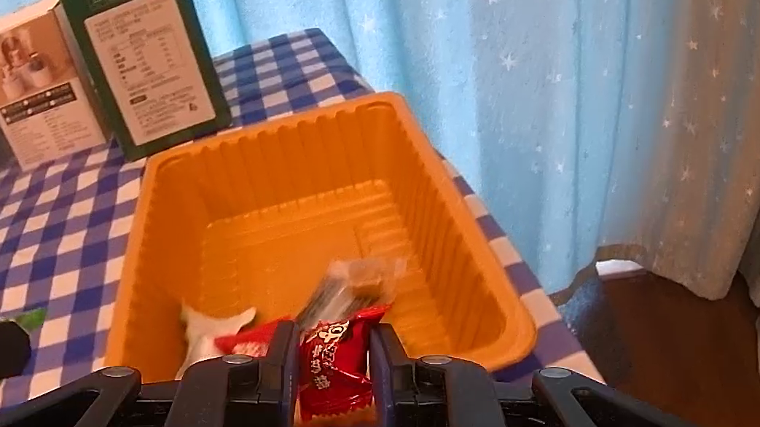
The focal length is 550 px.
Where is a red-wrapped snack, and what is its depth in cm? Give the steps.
Pixel: (333, 350)
Edge pixels: (342, 413), (344, 320)
Apparent span = √((344 - 342)² + (413 - 320)²) = 93 px
Actual span ≈ 2.3 cm
Depth = focal length · actual span / apparent span = 550 · 2.3 / 93 = 13.6 cm
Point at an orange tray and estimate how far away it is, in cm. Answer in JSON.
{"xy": [244, 216], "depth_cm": 45.1}
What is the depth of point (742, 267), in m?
1.056
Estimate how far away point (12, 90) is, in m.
0.574
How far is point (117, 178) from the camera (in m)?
0.545
